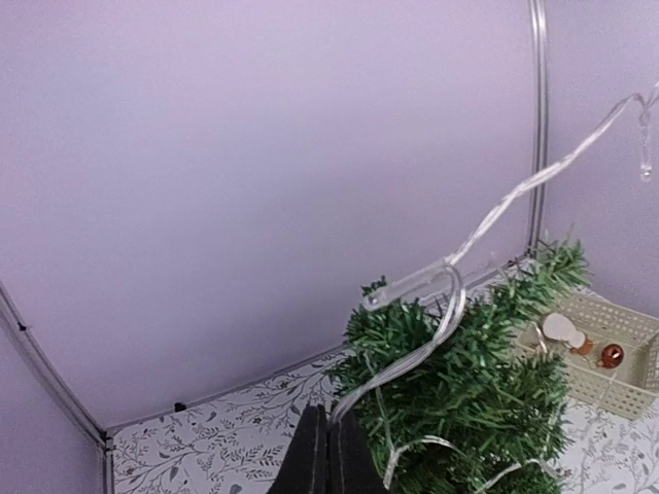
<question>depth of the surface at 415,267
[1] 1398 mm
[2] 740 mm
[3] 2639 mm
[4] 4981 mm</question>
<answer>2</answer>
<question>depth of the surface at 402,29
[1] 770 mm
[2] 529 mm
[3] 1119 mm</question>
<answer>2</answer>
<question>depth of the surface at 570,65
[1] 155 mm
[2] 309 mm
[3] 617 mm
[4] 78 mm</question>
<answer>3</answer>
